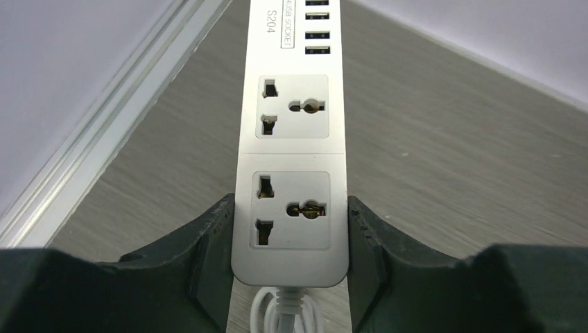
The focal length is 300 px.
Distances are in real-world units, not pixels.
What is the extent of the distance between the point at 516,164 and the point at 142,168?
403mm

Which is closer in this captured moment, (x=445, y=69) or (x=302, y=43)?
(x=302, y=43)

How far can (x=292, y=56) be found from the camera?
141mm

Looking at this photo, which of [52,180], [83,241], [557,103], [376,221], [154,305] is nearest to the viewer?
[154,305]

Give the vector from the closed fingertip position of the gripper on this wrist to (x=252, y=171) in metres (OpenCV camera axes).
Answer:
(-0.015, -0.017, -0.022)

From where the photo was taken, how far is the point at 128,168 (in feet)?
1.03

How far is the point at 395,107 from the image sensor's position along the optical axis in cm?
34.0

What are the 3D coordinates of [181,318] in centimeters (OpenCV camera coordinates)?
(-2.9, 3.8, 7.6)

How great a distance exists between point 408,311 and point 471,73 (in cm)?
37.6

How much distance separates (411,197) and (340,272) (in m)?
0.22

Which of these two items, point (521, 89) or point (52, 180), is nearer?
point (52, 180)

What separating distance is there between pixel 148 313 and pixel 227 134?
27.7cm

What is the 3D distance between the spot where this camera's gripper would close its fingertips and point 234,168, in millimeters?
178

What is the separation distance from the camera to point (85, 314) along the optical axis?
0.152 ft

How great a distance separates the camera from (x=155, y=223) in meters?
0.30

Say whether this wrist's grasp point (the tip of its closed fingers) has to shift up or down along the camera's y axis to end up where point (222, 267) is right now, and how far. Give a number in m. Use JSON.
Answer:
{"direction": "down", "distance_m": 0.021}

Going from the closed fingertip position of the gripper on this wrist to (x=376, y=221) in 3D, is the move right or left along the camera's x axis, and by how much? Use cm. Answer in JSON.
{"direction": "right", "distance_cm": 3.2}

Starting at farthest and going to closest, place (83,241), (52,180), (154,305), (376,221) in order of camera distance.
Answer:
(52,180), (83,241), (376,221), (154,305)

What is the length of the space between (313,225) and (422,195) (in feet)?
0.75

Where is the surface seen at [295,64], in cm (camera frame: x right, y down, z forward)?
(0.1, -4.9, 14.1)

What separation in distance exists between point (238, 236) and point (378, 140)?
24.5 cm

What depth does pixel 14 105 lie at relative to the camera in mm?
287

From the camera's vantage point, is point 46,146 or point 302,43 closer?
point 302,43

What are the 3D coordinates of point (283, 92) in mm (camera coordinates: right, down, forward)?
(-5, -35, 137)

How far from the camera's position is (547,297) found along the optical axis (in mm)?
33

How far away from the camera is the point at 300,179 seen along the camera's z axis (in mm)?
127

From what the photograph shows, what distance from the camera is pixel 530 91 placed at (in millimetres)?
350
